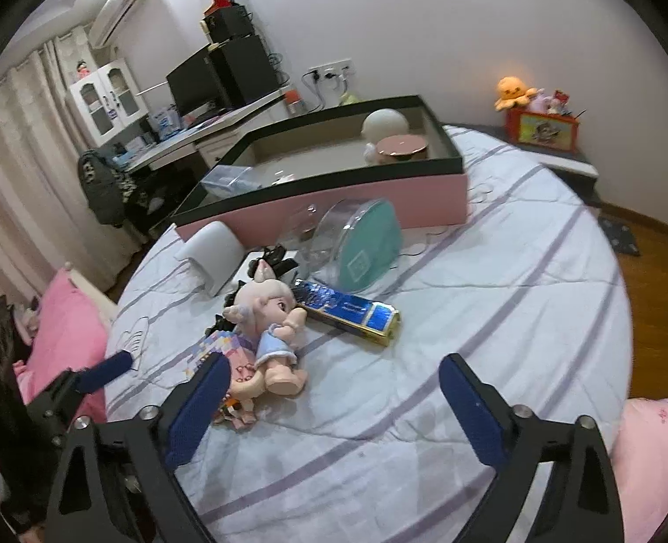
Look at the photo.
Looking through the camera, the point at (343, 381) is about 14 cm away.
The point at (268, 307) has a depth from the camera of 15 cm.
The point at (184, 98) has a depth from the camera of 131 cm.
distance from the point at (184, 98) to the point at (150, 109) is roughly 80 cm
Checking the point at (150, 109) against the point at (274, 196), the farther from the camera turns out to be the point at (150, 109).
In this image, the depth of the point at (161, 377) is roughly 18 cm.
The estimated depth of the point at (268, 75) from the camera is 112 cm.
